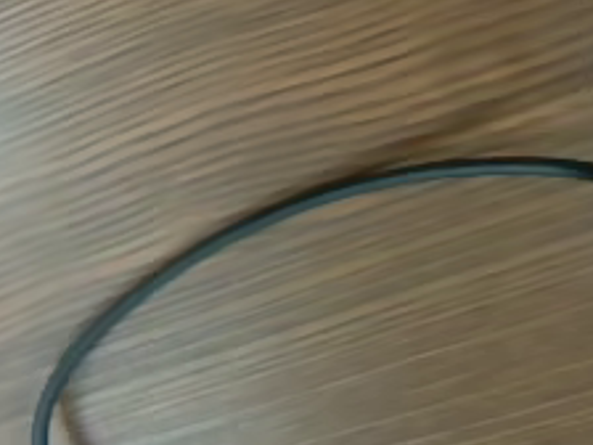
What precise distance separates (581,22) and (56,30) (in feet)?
0.381

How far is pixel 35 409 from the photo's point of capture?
23.6 centimetres

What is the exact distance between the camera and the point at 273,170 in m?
0.203

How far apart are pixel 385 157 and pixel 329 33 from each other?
0.105ft

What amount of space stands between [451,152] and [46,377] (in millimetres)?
118

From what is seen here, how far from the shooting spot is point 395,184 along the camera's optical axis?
0.202m

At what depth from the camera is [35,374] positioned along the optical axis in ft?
0.760

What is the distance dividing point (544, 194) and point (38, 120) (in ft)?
0.389

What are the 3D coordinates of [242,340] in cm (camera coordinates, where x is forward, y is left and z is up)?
(22.2, 1.3, -2.9)

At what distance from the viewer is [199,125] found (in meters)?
0.200

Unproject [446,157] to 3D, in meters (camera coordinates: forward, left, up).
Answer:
(0.198, -0.035, 0.015)

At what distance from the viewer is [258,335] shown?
222 mm

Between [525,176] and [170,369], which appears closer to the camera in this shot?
[525,176]

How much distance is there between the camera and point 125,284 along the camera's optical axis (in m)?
0.218

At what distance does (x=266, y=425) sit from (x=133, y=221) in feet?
0.213

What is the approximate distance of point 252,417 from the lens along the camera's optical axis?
23.2cm

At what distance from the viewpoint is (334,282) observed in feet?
0.701

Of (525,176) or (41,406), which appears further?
(41,406)

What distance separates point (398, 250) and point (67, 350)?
0.287 ft

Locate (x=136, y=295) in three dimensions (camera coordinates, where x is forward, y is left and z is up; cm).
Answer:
(21.9, 3.8, -1.7)
